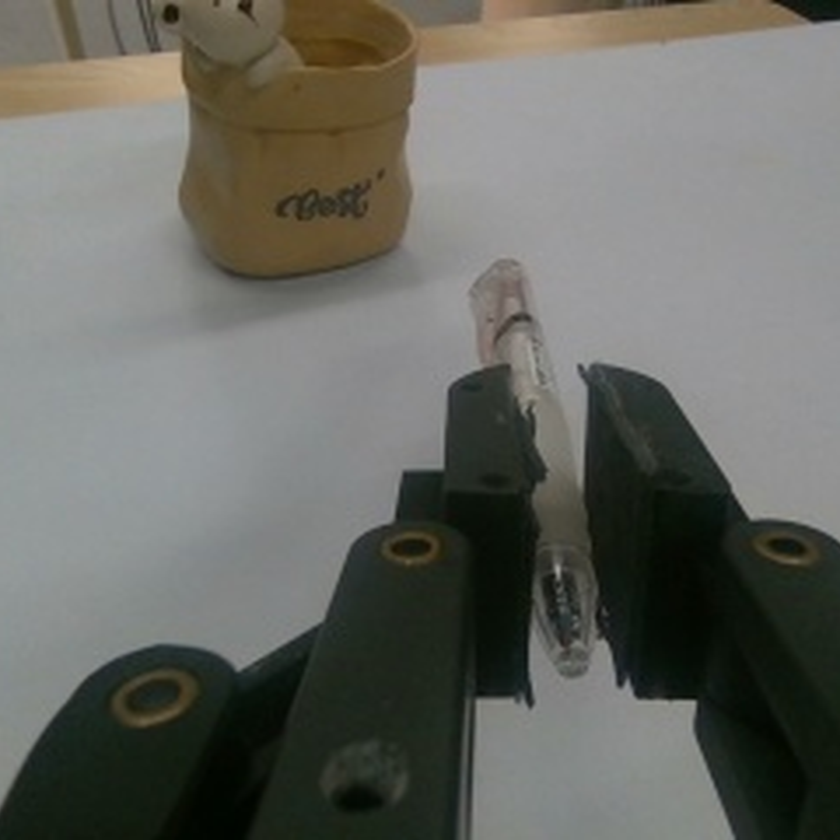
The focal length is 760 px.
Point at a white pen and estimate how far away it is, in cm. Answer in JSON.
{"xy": [568, 533], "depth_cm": 9.6}
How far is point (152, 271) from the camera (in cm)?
27.7
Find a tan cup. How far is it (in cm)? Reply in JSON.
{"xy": [295, 187], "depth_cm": 25.0}
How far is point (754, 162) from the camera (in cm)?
38.5
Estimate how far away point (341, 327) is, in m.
0.267
